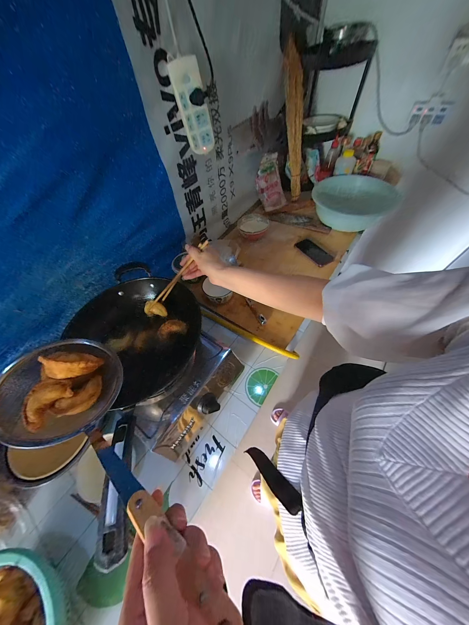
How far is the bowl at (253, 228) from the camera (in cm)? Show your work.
Edges: (237, 226), (269, 226)
True size across the line of sight ≈ 14.8 cm
Apparent size = 269 − 237 = 32 px
Focal length ≈ 200 px
Depth = focal length × true size ÷ apparent size = 200 × 14.8 ÷ 32 = 92.5 cm
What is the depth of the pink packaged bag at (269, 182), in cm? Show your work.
Edges: (264, 154), (274, 211)
True size across the line of sight ≈ 28.8 cm
Apparent size = √((274 − 264)² + (211 − 154)²) = 58 px
Depth = focal length × true size ÷ apparent size = 200 × 28.8 ÷ 58 = 99.3 cm
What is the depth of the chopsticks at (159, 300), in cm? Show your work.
Edges: (209, 242), (145, 313)
True size across the line of sight ≈ 23.4 cm
Apparent size = √((209 − 145)² + (313 − 242)²) = 96 px
Depth = focal length × true size ÷ apparent size = 200 × 23.4 ÷ 96 = 48.8 cm
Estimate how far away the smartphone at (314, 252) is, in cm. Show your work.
Edges: (298, 241), (329, 264)
True size across the line of sight ≈ 16.3 cm
Apparent size = √((329 − 298)² + (264 − 241)²) = 39 px
Depth = focal length × true size ÷ apparent size = 200 × 16.3 ÷ 39 = 83.6 cm
